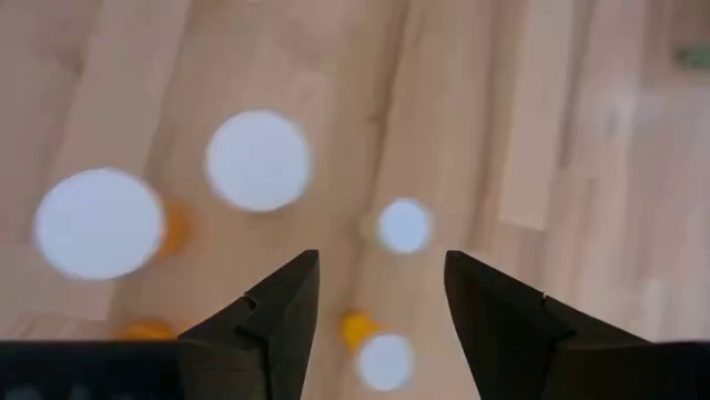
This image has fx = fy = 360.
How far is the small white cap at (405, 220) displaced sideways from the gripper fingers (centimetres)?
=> 1.5 to the right
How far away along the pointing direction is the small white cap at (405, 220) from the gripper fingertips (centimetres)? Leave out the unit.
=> 6.7
